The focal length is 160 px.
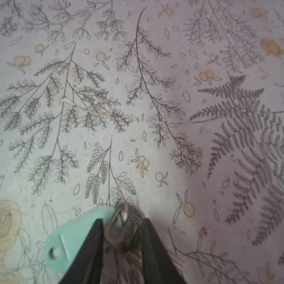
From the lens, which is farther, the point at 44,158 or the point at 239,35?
the point at 239,35

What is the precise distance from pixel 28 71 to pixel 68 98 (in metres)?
0.04

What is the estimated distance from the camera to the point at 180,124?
5.20 inches

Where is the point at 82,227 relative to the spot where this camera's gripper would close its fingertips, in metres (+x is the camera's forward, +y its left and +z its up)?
(0.002, 0.024, -0.002)

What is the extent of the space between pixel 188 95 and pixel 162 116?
3.1 centimetres

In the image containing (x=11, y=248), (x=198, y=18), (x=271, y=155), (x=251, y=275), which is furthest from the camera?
(x=198, y=18)

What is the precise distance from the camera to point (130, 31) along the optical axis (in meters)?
0.15

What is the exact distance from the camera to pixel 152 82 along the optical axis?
0.455ft

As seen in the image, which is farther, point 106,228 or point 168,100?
point 168,100

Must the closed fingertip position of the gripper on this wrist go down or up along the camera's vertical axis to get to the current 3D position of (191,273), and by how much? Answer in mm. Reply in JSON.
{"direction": "down", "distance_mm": 27}

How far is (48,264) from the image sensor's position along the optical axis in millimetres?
90

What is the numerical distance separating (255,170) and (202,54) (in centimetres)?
10.5

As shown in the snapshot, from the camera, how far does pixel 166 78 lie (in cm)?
14.2

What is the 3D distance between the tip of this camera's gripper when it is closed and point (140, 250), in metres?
0.02

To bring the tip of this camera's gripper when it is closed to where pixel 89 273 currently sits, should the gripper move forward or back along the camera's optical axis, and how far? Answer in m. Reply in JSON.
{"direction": "back", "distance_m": 0.035}

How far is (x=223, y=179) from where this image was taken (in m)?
0.12

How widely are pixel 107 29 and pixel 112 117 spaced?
3.44 inches

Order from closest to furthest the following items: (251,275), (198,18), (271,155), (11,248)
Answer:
(11,248)
(251,275)
(271,155)
(198,18)

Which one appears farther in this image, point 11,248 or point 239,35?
point 239,35

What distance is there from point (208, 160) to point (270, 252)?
0.212ft

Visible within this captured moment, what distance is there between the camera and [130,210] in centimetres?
10.4

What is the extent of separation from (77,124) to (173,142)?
0.244 feet

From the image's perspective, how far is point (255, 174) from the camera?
0.13 m

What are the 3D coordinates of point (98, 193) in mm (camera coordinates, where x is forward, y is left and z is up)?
(106, 30, -32)

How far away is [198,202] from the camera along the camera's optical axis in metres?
0.12

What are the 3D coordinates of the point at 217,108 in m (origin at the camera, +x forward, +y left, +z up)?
(0.142, -0.062, 0.027)

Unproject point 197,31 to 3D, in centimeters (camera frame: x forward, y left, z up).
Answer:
(16.6, -5.5, 10.4)
